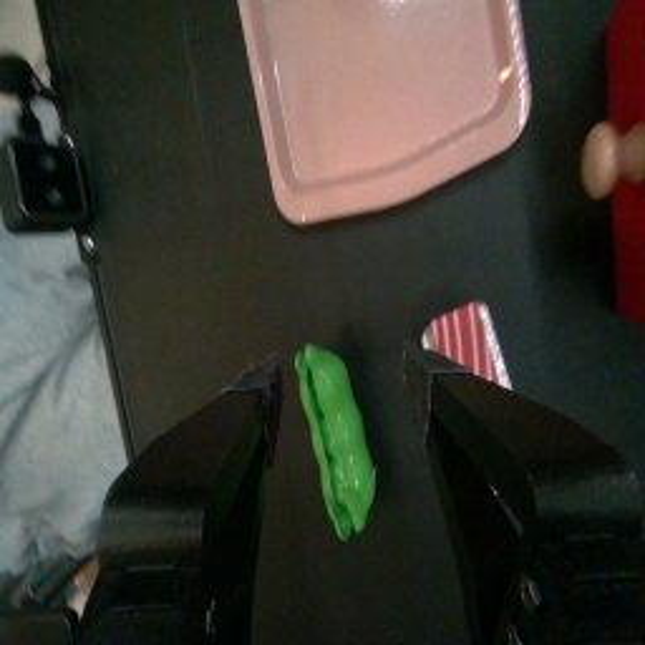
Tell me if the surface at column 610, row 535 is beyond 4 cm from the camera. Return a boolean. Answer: true
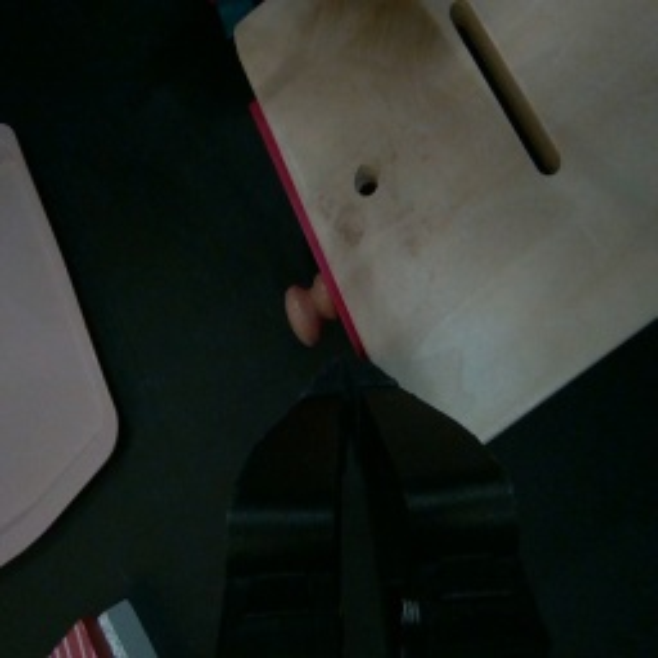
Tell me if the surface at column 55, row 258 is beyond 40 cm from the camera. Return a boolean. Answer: false
